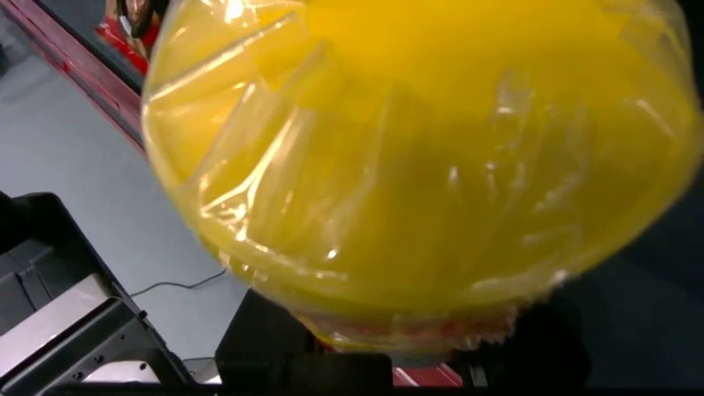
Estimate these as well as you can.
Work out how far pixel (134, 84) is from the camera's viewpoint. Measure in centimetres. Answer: 43.0cm
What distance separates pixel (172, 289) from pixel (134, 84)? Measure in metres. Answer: 1.018m
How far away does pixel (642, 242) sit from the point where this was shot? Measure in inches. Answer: 10.2in
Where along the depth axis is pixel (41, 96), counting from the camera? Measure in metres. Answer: 1.820m
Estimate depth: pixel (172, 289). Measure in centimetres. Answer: 126.4cm
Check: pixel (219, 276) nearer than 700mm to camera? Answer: no
